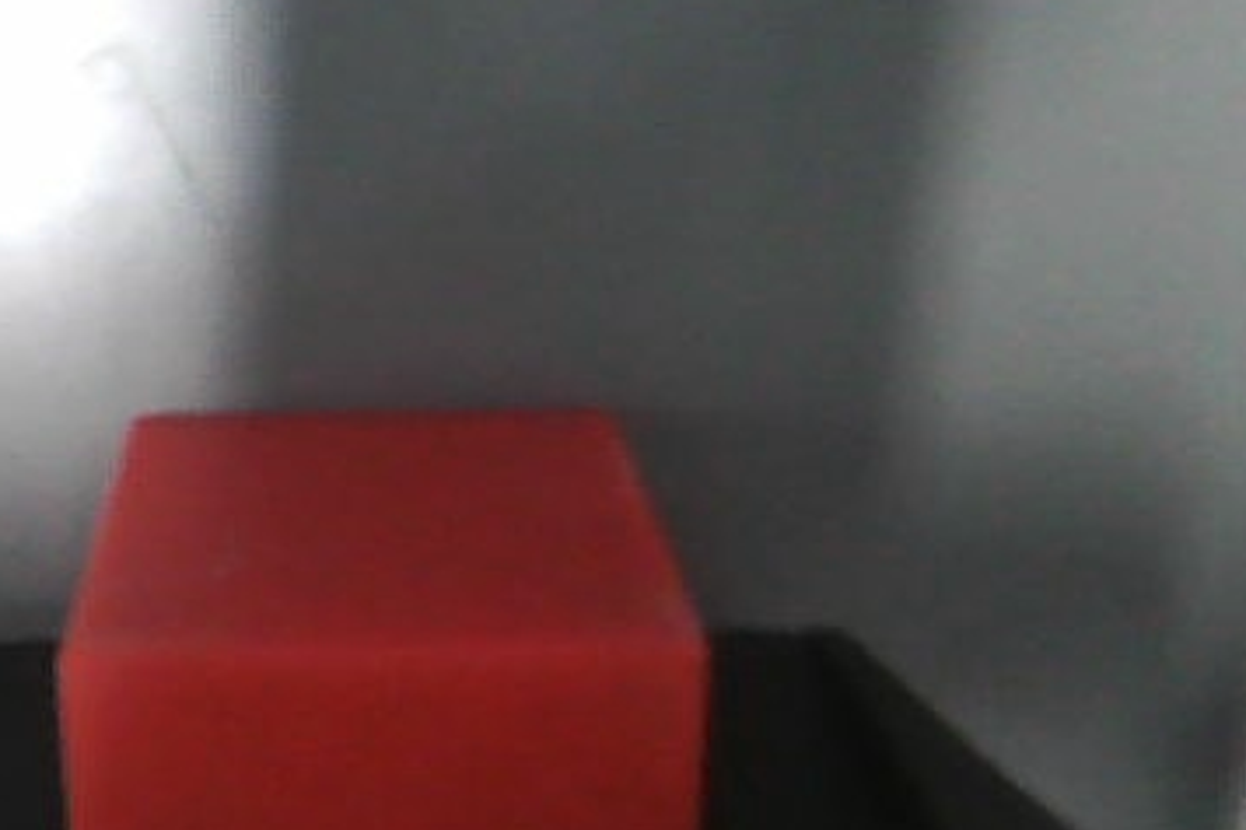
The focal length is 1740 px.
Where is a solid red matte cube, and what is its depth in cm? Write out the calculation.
Location: (386, 663)
Edges: (72, 799), (699, 792)
Apparent size = sqrt((699 - 72)^2 + (799 - 792)^2) = 627 px
Actual size ≈ 3.3 cm
Distance = focal length * actual size / apparent size = 1740 * 3.3 / 627 = 9.2 cm
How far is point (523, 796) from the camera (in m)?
0.09
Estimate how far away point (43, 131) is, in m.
0.12
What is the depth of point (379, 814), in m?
0.09
